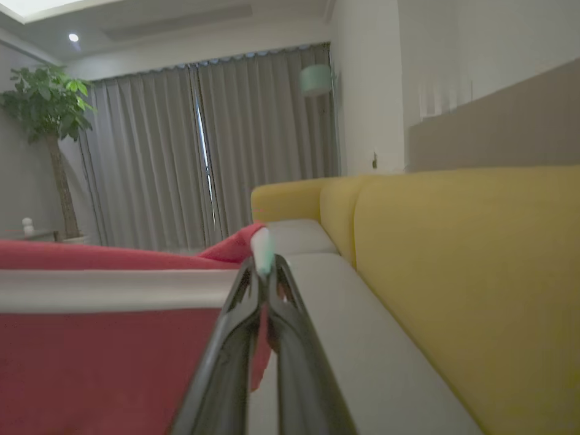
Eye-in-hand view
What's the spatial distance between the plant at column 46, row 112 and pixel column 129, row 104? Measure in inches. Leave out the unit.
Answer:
37.4
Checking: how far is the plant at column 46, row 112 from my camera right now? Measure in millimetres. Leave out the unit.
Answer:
2498
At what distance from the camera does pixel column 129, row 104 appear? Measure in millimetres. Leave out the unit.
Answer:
3316
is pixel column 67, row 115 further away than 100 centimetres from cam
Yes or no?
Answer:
Yes
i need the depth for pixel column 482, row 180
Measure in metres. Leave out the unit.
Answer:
0.596
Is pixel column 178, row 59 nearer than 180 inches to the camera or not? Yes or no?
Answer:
Yes
